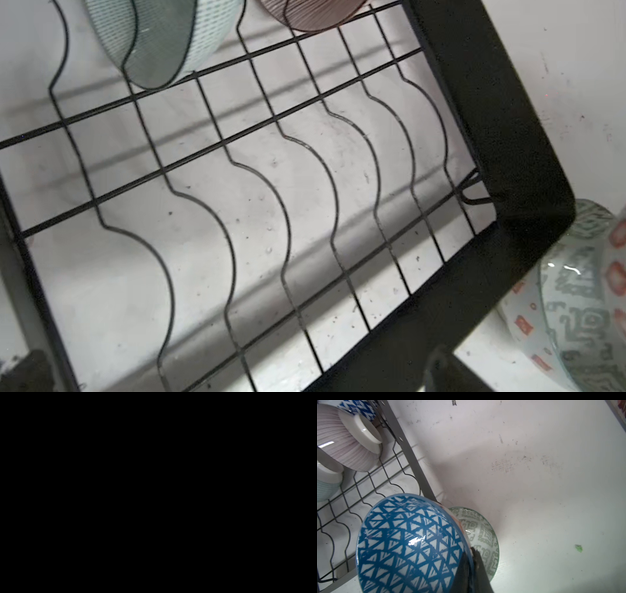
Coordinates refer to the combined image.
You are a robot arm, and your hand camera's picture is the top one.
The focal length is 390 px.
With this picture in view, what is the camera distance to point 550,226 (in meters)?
0.283

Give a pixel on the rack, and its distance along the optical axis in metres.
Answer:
[486, 140], 0.287 metres

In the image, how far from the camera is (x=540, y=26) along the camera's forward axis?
0.424m

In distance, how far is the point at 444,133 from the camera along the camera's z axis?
31.0cm

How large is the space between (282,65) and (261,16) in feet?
0.106

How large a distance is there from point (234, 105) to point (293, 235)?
0.078 metres

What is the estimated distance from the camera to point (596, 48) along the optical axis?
47.3cm

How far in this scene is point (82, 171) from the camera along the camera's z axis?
174 mm

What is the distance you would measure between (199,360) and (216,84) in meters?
0.138

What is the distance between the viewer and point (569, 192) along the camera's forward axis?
274mm

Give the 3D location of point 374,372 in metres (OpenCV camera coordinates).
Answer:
(0.029, 0.083, 0.228)

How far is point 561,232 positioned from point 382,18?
17.2cm

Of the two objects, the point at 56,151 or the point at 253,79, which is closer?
the point at 56,151

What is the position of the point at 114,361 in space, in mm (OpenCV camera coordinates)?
(-94, 72, 182)

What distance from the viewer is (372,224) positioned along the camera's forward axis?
0.876 ft

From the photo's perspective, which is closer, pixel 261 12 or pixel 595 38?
pixel 261 12

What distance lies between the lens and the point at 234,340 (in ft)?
0.692

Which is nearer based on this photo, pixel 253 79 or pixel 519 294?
pixel 253 79
